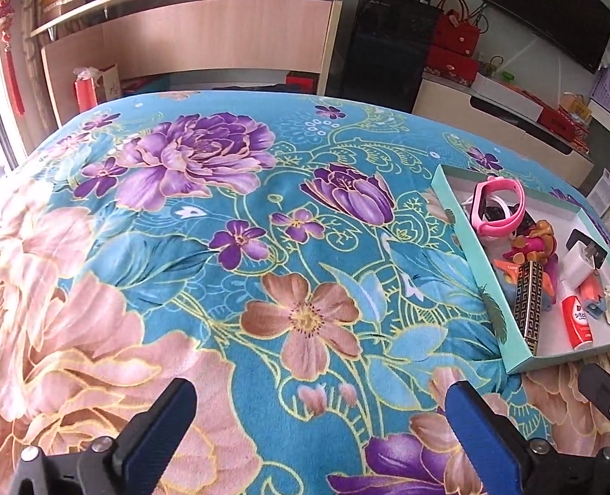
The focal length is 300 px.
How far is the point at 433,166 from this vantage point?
35.0 centimetres

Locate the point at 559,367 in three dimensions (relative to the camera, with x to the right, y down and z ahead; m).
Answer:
(0.221, 0.094, 0.173)

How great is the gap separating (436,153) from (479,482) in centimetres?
38.6

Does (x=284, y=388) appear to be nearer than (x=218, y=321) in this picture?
Yes

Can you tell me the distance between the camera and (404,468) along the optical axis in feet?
0.408

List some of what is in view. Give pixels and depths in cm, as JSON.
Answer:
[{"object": "floral blanket", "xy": [196, 252], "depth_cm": 21.3}, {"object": "tray", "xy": [517, 364], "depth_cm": 15.9}]

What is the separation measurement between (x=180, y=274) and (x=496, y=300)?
23.4 cm

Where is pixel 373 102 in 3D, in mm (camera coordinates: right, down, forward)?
(303, -676, 1239)

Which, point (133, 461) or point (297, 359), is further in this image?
point (297, 359)

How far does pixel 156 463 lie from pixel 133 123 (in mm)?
446

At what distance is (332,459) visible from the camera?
0.127 m

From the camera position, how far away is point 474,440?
71 millimetres

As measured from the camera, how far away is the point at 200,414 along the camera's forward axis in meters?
0.137

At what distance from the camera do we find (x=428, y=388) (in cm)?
15.9

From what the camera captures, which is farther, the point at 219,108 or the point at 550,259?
the point at 219,108

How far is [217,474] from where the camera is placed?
4.57 inches

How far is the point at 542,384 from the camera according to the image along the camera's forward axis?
16.3 centimetres

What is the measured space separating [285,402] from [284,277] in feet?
0.287
